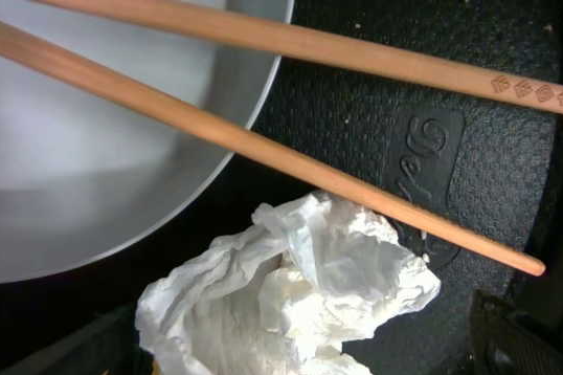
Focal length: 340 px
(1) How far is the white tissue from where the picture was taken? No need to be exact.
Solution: 10cm
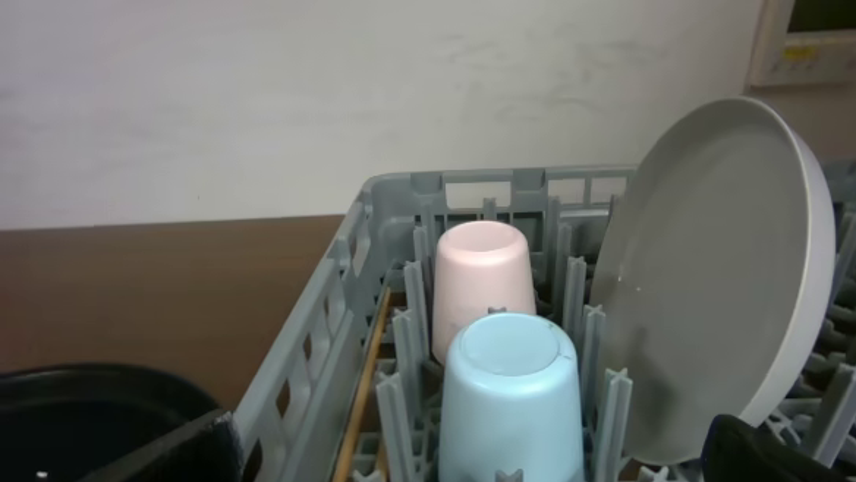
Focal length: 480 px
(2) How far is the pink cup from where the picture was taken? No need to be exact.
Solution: 28cm
